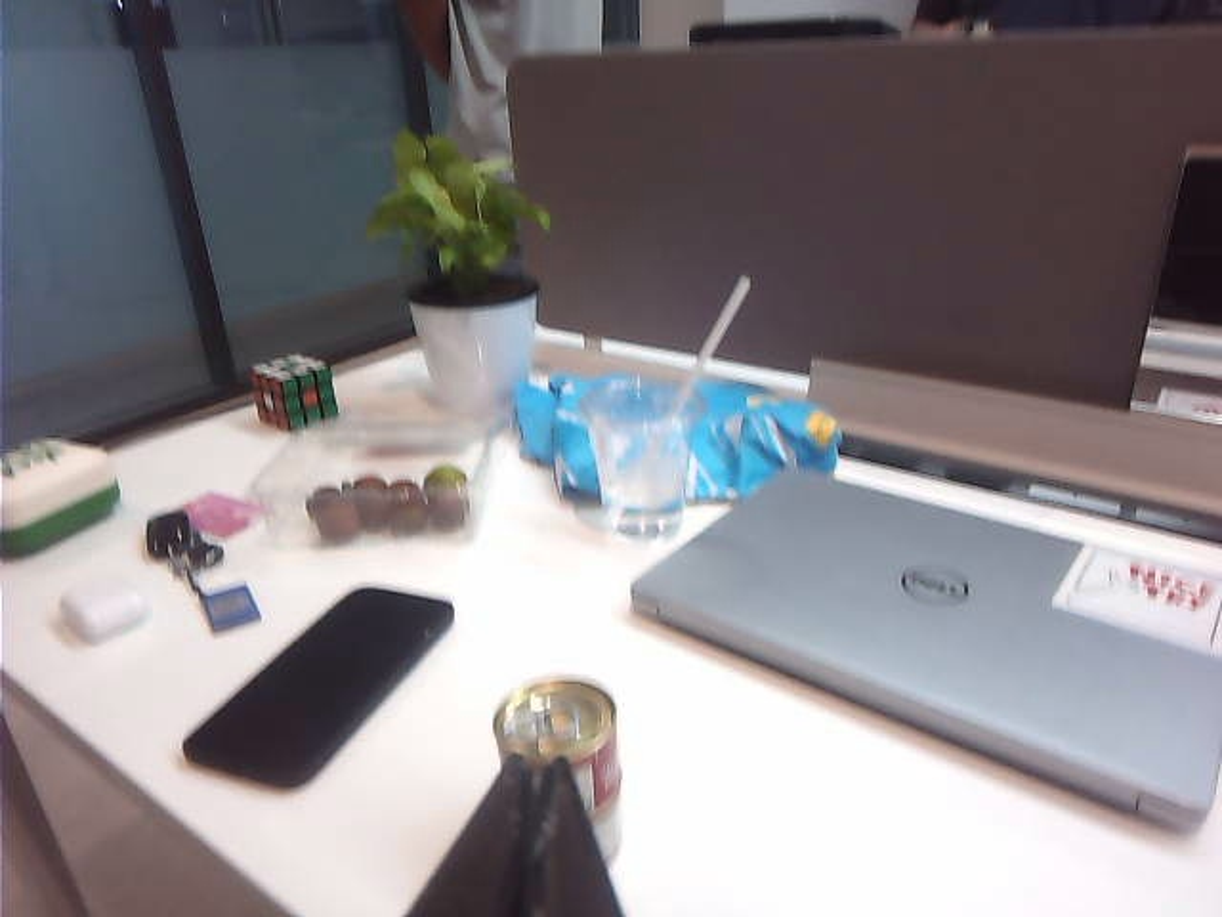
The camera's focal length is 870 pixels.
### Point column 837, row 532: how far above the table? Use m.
around 0.020 metres

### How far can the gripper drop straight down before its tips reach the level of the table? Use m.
around 0.258 metres

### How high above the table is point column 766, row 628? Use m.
around 0.021 metres

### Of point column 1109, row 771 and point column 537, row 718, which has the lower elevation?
point column 1109, row 771

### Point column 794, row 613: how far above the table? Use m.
around 0.021 metres

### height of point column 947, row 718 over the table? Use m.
around 0.017 metres

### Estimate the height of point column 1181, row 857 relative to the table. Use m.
around 0.000 metres

